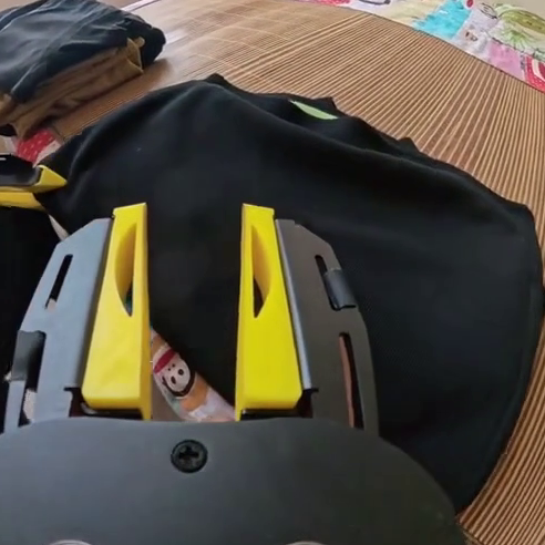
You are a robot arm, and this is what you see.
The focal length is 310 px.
Input: Please determine how far apart point (414,140) and point (441,51) are. Answer in mm.
Output: 456 mm.
Input: Along the viewing direction, how far away is point (414,140)? Answer in mm.
Output: 440 mm.
Input: Which sits further from the lens, point (327,57) or point (80,42)?
Output: Point (327,57).
Input: Point (193,391) or point (296,3), farther from camera?
Output: Point (296,3).
Input: farther from camera: point (441,51) or point (32,18)?
Output: Point (441,51).
Input: what's the real distance point (296,3) to point (80,42)
Answer in mm.
Output: 766 mm.
Input: how far is it point (327,57) to point (193,391)
Answer in mm.
Output: 661 mm.
